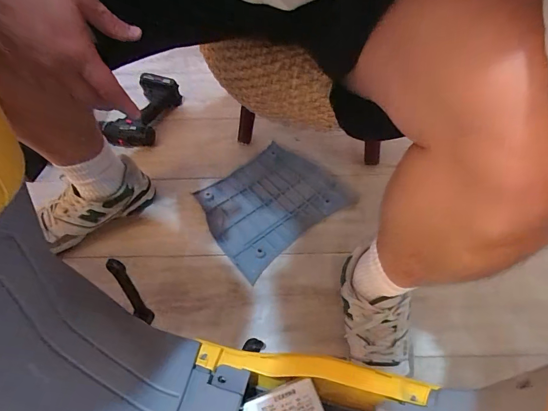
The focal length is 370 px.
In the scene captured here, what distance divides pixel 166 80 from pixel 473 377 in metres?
0.914

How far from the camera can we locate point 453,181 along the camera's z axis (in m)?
0.280

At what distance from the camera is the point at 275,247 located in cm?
74.7

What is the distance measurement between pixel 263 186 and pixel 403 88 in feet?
1.744

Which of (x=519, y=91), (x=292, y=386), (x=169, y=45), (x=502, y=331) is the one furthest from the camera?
(x=502, y=331)

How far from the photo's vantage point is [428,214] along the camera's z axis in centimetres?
33.6

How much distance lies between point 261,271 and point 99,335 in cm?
41.2

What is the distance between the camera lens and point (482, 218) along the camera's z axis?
273 millimetres

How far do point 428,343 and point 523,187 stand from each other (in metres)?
0.501

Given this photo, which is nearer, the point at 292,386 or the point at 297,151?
the point at 292,386

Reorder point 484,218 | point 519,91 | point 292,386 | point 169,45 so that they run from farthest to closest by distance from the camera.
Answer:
point 169,45 → point 292,386 → point 484,218 → point 519,91

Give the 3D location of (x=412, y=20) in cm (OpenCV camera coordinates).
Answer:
(10.9, -14.5, 29.0)

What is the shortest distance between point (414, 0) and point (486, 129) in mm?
128

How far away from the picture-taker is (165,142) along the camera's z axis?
941 millimetres

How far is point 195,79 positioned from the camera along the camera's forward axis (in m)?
1.103

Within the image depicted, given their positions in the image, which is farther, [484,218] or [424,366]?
[424,366]

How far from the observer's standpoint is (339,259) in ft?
2.353

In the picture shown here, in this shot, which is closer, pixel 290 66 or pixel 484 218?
pixel 484 218

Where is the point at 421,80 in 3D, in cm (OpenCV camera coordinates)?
(11.2, -9.5, 28.2)

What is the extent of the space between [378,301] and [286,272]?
8.37 inches

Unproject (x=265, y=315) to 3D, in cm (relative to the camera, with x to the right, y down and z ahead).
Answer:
(-1.5, 20.1, 67.4)

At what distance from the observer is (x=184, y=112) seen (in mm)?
995

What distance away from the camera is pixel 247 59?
61.9cm
